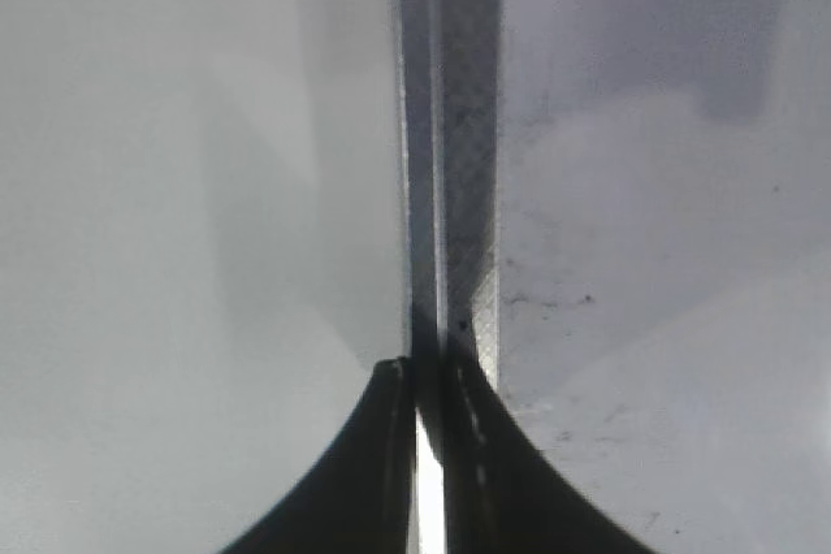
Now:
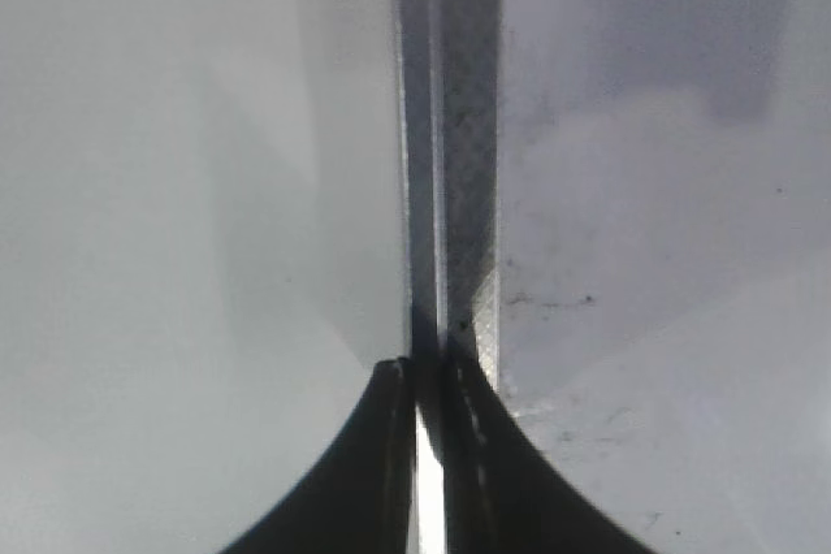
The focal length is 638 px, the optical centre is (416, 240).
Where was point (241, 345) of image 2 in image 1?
[240, 346]
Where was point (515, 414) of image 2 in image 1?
[515, 414]
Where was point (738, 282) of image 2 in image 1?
[736, 282]
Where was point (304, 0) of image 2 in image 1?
[305, 0]
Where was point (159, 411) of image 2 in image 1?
[157, 413]
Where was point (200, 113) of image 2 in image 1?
[200, 113]
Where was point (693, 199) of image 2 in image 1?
[692, 199]
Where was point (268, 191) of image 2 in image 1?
[268, 191]
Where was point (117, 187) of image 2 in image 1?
[116, 188]
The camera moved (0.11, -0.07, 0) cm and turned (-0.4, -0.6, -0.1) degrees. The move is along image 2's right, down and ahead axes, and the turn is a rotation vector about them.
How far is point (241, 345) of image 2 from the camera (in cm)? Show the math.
Match in image 1: (240, 346)
Lens distortion: small
Corrected for the turn = (240, 346) rotated by (0.4, 0.6, 0.1) degrees = (247, 341)
Disparity in x = 247 - 241 = 6 px, too small to triangulate
Estimated depth ≈ 12.3 cm
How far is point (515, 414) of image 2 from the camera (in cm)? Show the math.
Match in image 1: (515, 414)
Lens distortion: small
Corrected for the turn = (515, 414) rotated by (0.4, 0.6, 0.1) degrees = (521, 410)
Disparity in x = 521 - 515 = 6 px, too small to triangulate
Estimated depth ≈ 12.6 cm
